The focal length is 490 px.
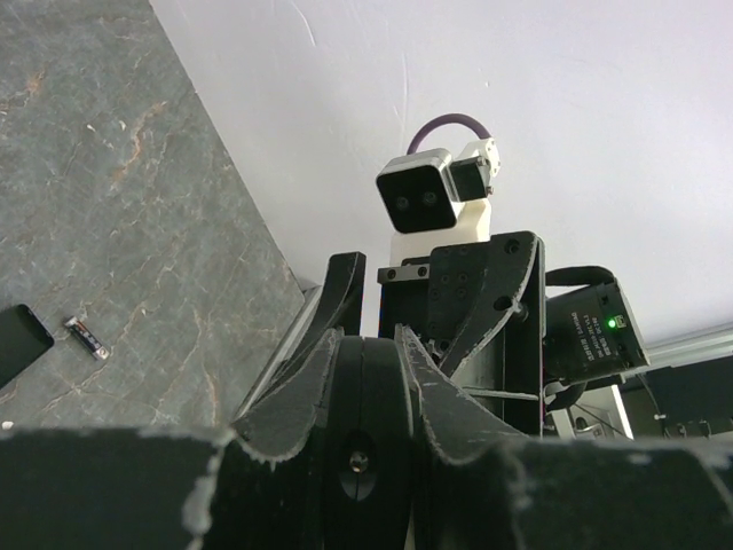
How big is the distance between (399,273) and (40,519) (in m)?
0.26

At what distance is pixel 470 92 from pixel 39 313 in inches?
22.48

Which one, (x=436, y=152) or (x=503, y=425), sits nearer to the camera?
(x=503, y=425)

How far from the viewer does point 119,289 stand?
0.45 metres

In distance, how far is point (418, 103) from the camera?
0.70 m

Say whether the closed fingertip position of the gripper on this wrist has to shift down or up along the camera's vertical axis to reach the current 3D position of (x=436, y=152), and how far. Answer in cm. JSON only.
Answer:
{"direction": "up", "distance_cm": 9.0}

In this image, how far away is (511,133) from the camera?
0.69 meters

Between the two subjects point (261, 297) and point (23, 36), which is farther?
point (261, 297)

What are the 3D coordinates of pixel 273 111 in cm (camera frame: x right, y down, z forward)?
(-13.9, -24.3, 73.6)

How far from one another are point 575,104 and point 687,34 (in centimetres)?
15.0

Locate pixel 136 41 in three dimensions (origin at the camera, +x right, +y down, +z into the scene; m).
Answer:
(-0.275, -0.279, 0.592)

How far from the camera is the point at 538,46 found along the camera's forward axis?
64.2 centimetres

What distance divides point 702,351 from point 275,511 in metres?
0.90

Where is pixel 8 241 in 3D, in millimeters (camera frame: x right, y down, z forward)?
(-266, -25, 368)

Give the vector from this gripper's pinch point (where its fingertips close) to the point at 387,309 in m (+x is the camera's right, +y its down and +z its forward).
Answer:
(0.012, 0.001, 0.144)

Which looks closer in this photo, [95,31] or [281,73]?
[95,31]

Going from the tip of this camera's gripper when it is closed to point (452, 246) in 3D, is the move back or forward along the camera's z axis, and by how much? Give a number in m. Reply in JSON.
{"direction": "forward", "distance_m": 0.118}

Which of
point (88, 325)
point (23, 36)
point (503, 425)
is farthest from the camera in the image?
point (23, 36)

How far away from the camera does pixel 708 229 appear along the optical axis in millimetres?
701

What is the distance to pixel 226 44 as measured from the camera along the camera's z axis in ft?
2.32

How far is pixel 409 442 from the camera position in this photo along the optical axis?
8.2cm

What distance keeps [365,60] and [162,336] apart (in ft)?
1.50

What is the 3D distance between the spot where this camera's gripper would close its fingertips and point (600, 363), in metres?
0.19

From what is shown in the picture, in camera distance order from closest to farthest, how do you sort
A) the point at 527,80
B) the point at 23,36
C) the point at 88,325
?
the point at 88,325, the point at 23,36, the point at 527,80

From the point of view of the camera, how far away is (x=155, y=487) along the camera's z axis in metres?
0.03

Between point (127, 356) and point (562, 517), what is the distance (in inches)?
18.29

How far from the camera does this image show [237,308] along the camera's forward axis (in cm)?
61.0
